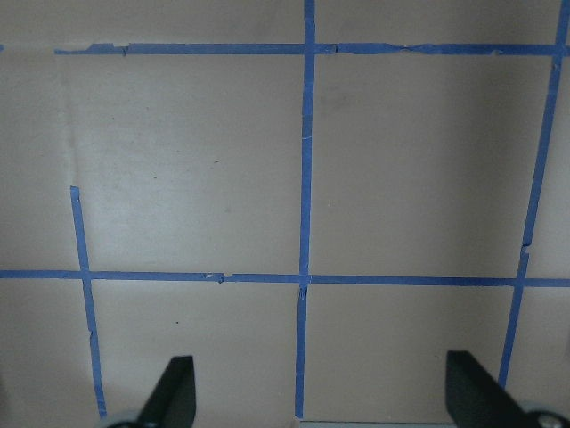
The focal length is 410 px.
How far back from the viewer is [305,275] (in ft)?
1.527

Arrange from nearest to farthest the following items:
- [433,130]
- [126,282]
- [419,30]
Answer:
[419,30] < [433,130] < [126,282]

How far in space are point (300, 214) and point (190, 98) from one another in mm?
164

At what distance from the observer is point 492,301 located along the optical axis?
468mm

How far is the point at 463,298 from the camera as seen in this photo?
0.468 meters

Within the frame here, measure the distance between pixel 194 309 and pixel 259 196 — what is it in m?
0.156

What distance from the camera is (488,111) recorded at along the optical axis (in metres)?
0.411

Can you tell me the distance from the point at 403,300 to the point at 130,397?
0.357 metres

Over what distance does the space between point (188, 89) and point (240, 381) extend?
1.127 ft

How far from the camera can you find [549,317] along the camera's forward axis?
47.2 cm

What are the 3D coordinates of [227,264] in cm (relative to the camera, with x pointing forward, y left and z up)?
(46.4, 6.6, -5.6)

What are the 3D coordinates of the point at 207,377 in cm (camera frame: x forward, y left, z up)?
(50.6, 9.6, -20.0)

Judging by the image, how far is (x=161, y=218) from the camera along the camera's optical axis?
0.451 meters

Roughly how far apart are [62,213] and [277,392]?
326mm

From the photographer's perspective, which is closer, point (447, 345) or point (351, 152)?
point (351, 152)

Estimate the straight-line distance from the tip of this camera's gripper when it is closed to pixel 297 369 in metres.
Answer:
0.363

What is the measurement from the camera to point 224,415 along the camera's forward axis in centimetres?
52.1

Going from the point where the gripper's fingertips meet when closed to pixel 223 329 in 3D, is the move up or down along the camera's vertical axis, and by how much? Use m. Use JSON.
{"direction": "down", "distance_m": 0.078}

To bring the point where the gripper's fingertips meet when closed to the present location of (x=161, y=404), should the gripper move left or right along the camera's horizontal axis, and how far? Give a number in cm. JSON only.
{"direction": "left", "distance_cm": 4.6}

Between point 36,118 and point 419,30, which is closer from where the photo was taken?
point 419,30

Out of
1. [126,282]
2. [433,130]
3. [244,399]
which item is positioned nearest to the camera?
[433,130]

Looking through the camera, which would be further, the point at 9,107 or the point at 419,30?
the point at 9,107

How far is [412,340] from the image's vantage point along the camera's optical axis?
48.5 centimetres

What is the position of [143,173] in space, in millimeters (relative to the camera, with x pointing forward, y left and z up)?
(438, 151, 43)

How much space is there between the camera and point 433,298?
46.9 cm

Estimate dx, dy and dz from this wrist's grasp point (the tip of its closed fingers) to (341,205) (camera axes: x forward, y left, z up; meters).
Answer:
(0.282, -0.047, 0.067)

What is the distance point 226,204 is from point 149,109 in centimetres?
12.4
